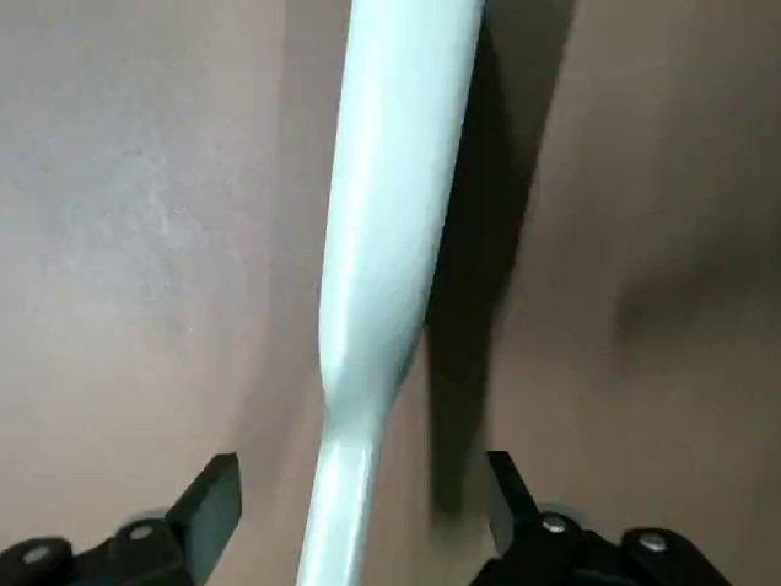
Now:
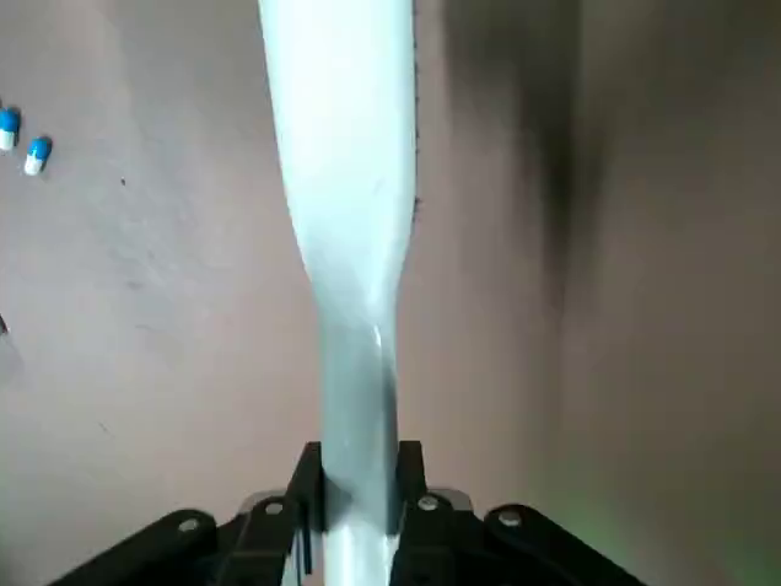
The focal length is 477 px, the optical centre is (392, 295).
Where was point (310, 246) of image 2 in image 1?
moved
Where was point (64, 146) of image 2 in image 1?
out of view
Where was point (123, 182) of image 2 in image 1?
out of view
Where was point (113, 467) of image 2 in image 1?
out of view
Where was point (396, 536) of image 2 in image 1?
moved
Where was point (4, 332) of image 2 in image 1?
out of view
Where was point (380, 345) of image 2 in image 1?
moved
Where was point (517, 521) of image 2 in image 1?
on the gripper
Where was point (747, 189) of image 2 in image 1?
[698, 183]
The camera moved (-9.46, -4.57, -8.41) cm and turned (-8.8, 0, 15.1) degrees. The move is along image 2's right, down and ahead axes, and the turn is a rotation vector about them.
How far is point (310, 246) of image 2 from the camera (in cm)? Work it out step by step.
Same point in image 1: it moved, so can't triangulate
Depth: about 12.2 cm
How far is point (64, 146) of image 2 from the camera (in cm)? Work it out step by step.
Same point in image 1: out of view, so can't triangulate
Depth: about 25.1 cm
